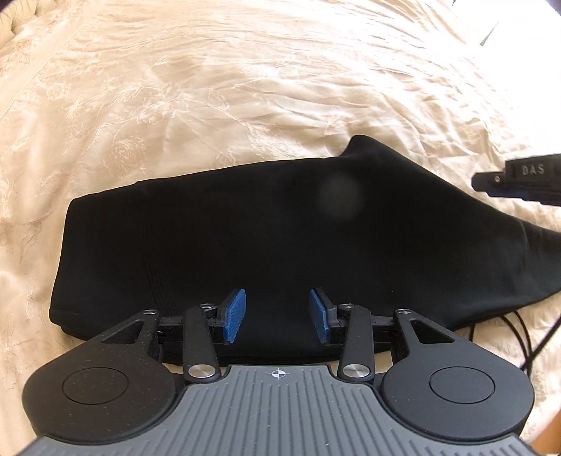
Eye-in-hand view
**Question:** depth of the spot at (310, 77)
Report lengths in inches.
**Answer:** The depth is 13.0 inches.

**Question:** Check: the spot at (132, 270) nearer than 10 inches to camera? Write 1 for yes and 0 for no.
**Answer:** 1

**Question:** From the camera's point of view, which is nearer: the spot at (413, 334) or the spot at (188, 280)?
**Answer:** Should be the spot at (413, 334).

